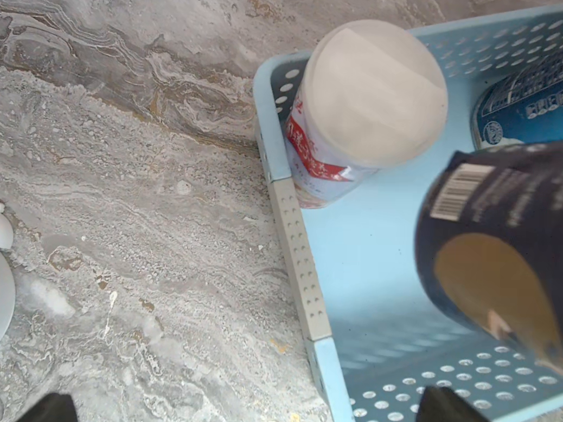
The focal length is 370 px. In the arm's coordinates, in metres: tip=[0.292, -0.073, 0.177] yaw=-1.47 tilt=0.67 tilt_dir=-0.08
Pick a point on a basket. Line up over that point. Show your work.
Basket: pixel (299, 258)
Spot straight below the gripper: (216, 316)
Gap right in the picture ≈ 0.037 m
Gap up in the picture ≈ 0.035 m
Picture right, in the arm's axes = (cos(yaw), sin(yaw)) = (cos(-1.47), sin(-1.47)) = (0.101, -0.995)
Picture up, in the arm's axes = (-sin(yaw), cos(yaw)) = (0.995, 0.101)
Move = gap right * picture right + gap up * picture up = 0.037 * (0.101, -0.995) + 0.035 * (0.995, 0.101) = (0.039, -0.033) m
Target = tip + move = (0.292, -0.073) + (0.039, -0.033) = (0.331, -0.106) m
Length of the move = sqrt(0.039^2 + (-0.033)^2) = 0.051 m
Already lined up (within 0.02 m)? 0.051 >= 0.02, so no
